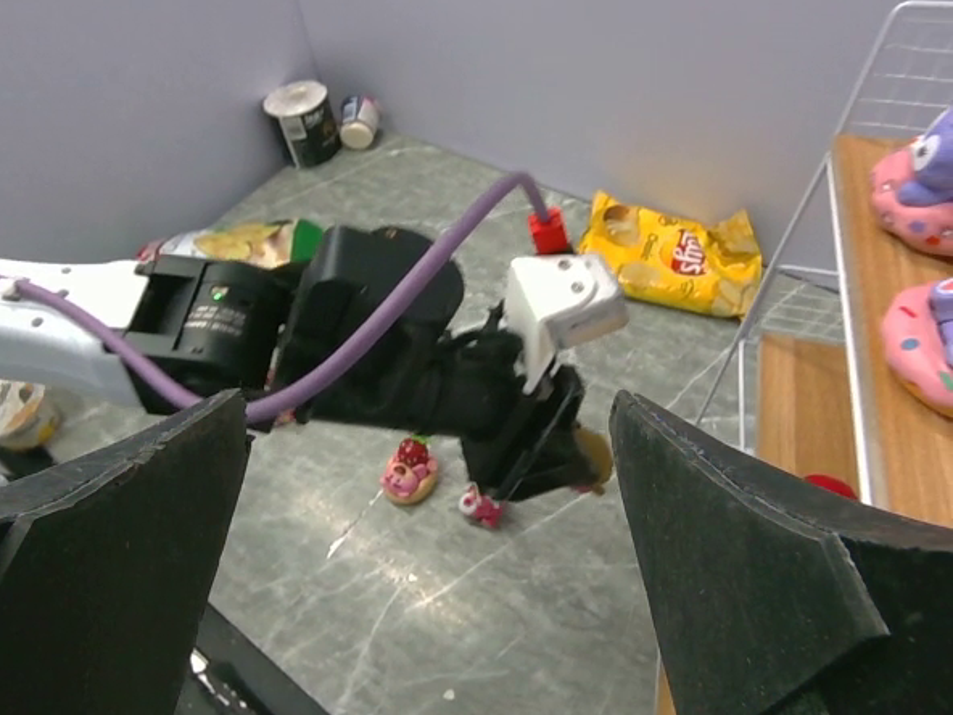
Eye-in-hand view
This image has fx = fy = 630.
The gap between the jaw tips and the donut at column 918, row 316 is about 19.6 centimeters.
